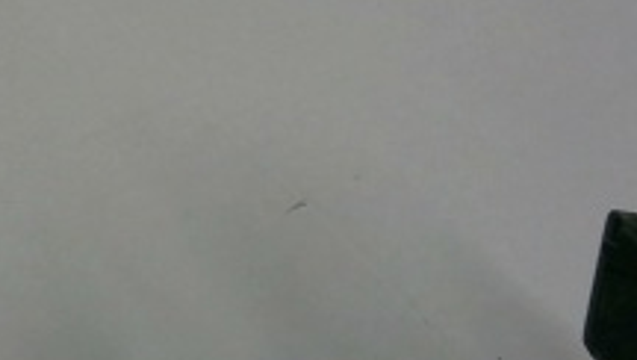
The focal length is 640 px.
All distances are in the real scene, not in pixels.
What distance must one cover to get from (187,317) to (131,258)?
0.021 meters

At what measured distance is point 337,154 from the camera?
0.177 meters

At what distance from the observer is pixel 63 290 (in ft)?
0.466

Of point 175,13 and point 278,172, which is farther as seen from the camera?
point 175,13

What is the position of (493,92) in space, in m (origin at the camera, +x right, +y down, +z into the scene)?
(0.050, -0.025, 0.198)

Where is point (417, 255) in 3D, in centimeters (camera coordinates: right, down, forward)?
(2.3, 1.8, 16.0)

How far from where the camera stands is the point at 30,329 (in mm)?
135

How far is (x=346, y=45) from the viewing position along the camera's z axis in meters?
0.205

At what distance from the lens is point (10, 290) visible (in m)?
0.140

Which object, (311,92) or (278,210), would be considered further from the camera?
(311,92)

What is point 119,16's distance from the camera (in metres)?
0.204

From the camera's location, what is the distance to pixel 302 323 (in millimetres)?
145

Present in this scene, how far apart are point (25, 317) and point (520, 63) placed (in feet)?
0.525

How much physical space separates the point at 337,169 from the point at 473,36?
0.238 feet

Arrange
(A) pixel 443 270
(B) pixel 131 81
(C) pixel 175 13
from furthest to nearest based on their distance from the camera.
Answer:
(C) pixel 175 13
(B) pixel 131 81
(A) pixel 443 270

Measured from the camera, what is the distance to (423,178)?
0.175 meters

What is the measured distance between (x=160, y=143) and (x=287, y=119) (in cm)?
3.6

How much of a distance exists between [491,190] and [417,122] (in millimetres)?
28

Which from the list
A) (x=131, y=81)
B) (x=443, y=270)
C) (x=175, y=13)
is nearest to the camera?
(x=443, y=270)

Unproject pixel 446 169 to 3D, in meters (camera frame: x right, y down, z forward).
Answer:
(0.033, -0.003, 0.178)

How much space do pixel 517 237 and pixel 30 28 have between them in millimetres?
157

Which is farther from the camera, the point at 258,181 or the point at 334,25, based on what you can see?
the point at 334,25

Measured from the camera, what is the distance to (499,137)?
187 mm
